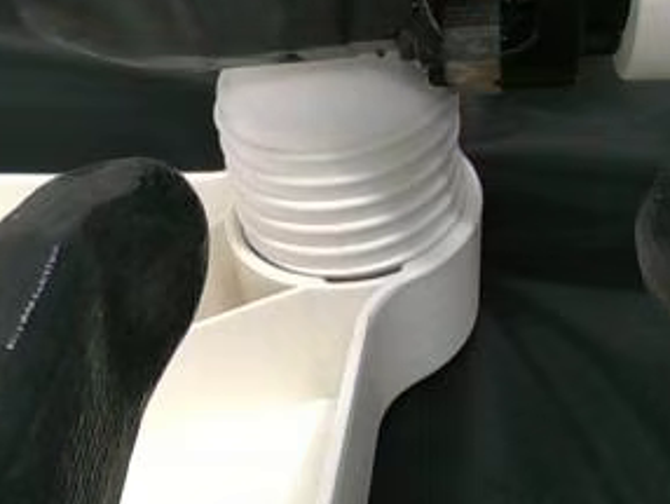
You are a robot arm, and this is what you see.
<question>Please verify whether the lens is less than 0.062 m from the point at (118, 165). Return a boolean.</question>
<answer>False</answer>
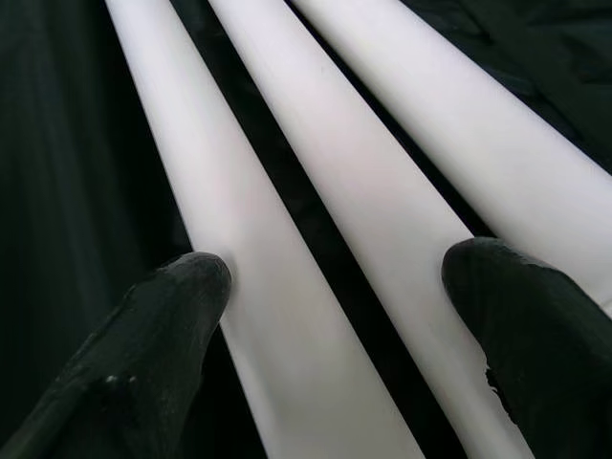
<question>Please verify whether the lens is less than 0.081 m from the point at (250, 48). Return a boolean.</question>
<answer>False</answer>
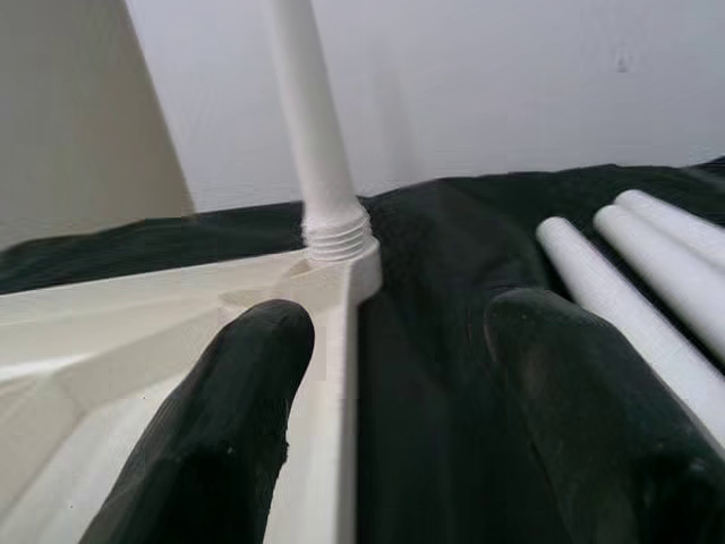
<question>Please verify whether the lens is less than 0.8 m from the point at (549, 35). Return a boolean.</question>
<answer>True</answer>
